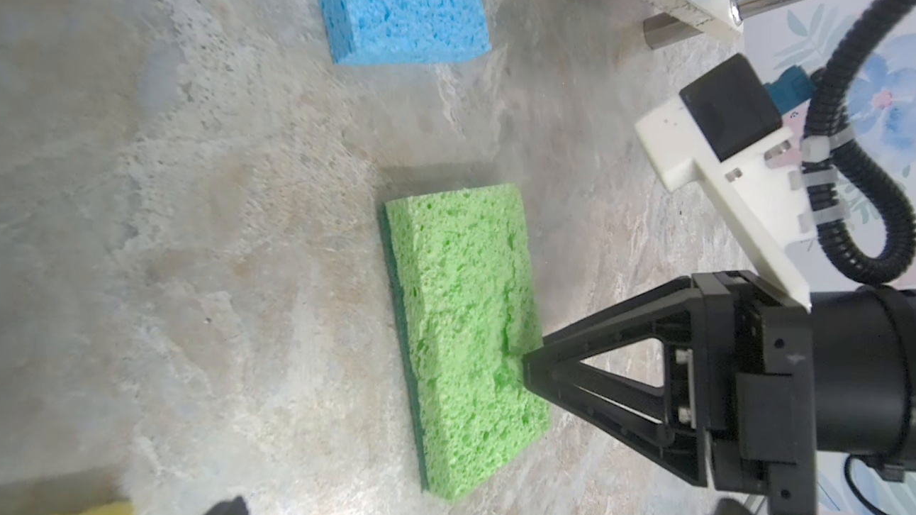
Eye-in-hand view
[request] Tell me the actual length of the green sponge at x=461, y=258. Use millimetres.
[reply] 114
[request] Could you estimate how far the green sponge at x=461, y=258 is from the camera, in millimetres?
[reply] 197
